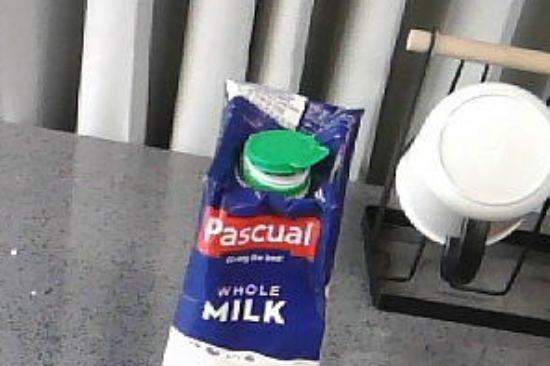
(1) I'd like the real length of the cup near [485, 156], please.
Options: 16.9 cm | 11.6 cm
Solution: 11.6 cm
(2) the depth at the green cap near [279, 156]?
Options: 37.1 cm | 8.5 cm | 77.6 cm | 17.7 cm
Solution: 37.1 cm
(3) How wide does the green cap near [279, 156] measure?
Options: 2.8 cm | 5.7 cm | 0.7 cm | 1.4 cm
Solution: 2.8 cm
